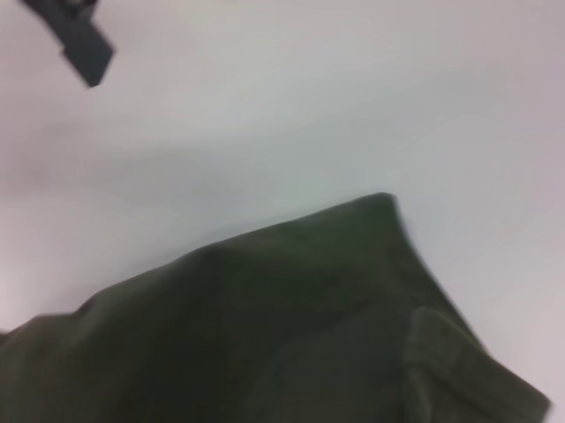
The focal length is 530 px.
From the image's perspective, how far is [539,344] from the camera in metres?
0.305

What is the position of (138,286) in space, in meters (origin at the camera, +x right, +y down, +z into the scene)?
(-0.069, 0.034, 0.249)

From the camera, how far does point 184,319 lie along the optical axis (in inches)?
9.46

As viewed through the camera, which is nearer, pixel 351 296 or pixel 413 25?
pixel 351 296

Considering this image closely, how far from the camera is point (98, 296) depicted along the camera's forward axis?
251 mm

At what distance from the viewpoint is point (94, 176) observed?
31.4 centimetres

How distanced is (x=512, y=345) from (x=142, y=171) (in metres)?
0.235

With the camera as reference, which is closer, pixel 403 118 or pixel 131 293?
pixel 131 293

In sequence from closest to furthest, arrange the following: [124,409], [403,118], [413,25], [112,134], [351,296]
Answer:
1. [124,409]
2. [351,296]
3. [112,134]
4. [403,118]
5. [413,25]

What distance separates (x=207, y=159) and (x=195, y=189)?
2.4 centimetres

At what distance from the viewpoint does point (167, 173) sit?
0.324 meters

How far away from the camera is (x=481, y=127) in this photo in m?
0.395

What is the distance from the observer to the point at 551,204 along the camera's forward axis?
1.197 feet

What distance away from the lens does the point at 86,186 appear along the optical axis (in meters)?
0.310

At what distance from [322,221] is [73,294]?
14.1cm

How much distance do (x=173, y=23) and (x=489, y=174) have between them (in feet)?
0.830

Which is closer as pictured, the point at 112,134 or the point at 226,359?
the point at 226,359

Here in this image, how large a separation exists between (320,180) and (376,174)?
3.9cm

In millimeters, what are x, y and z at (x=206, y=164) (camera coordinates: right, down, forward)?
(-51, -31, 334)

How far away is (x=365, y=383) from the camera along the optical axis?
25.4 centimetres

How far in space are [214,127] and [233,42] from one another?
0.283ft

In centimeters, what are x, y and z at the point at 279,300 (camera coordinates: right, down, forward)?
(-0.4, 4.4, 26.8)

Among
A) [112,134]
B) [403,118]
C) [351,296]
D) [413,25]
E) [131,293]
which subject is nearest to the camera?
[131,293]
